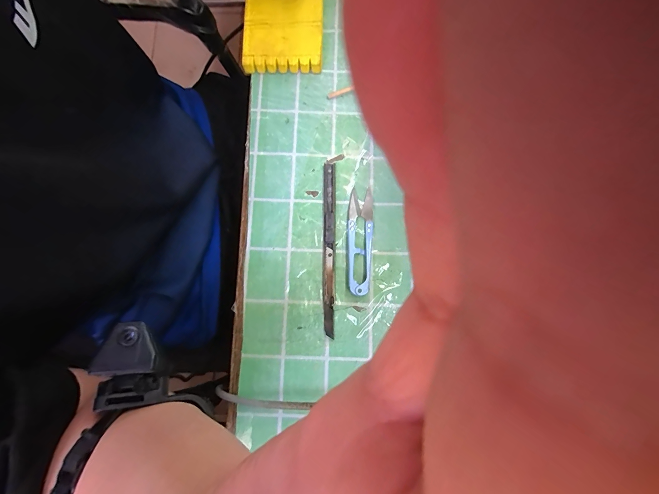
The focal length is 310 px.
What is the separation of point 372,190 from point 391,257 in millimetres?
67

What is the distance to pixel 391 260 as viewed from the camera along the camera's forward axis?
0.289m

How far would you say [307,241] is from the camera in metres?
0.294

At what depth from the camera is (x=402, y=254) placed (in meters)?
0.289

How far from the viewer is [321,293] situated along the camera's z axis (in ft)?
0.927

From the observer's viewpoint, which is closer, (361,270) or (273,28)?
(361,270)

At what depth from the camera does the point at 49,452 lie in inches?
7.17

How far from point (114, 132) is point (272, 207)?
0.159 metres

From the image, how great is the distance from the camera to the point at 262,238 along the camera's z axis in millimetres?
298

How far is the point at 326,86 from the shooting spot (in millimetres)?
323

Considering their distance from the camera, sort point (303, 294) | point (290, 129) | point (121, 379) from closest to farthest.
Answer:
point (121, 379), point (303, 294), point (290, 129)

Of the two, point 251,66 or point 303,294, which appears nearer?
point 303,294

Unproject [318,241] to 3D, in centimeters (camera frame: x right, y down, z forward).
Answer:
(-1.0, -0.5, 29.5)

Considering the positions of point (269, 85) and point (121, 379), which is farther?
point (269, 85)

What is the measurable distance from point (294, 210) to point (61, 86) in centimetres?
20.9

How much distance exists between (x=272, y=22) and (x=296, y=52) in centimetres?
4.3

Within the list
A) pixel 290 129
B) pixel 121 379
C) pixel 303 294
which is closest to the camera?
pixel 121 379

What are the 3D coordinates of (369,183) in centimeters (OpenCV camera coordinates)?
(3.9, -6.3, 30.4)

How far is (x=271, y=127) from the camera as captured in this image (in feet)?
1.029

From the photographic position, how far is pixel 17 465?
0.164 m

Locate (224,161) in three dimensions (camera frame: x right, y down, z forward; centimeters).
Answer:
(-13.8, -11.2, 40.7)

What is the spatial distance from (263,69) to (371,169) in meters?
0.153

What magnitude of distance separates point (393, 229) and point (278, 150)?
0.138 m
